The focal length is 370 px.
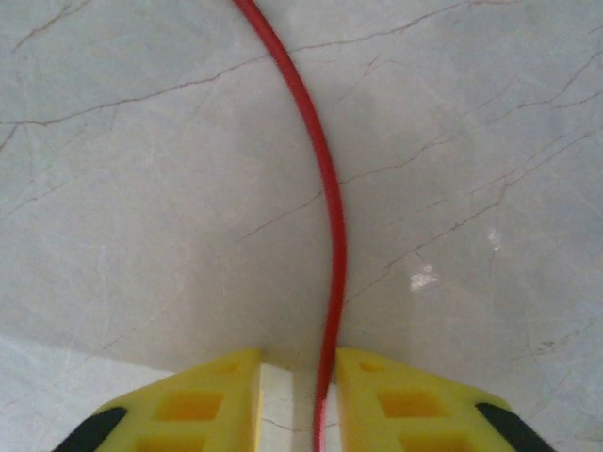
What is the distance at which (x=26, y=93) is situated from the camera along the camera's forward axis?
79mm

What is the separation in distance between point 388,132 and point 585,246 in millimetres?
53

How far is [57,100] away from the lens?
7.9 centimetres

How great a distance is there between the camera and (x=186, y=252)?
86mm

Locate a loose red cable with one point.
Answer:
(333, 188)

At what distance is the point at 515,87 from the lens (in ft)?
0.25

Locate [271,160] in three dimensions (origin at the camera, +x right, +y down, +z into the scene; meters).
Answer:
(-0.005, -0.015, 0.081)

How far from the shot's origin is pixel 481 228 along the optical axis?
0.275 ft

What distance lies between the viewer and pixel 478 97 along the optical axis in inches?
3.05

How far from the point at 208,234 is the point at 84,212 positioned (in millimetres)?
29

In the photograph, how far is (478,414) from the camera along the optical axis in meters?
0.06

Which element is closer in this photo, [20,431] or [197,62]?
[197,62]

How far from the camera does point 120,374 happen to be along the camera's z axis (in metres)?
0.09

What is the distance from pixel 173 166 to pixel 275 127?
0.02 metres

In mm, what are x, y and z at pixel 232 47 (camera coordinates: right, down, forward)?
(-13, -37, 76)
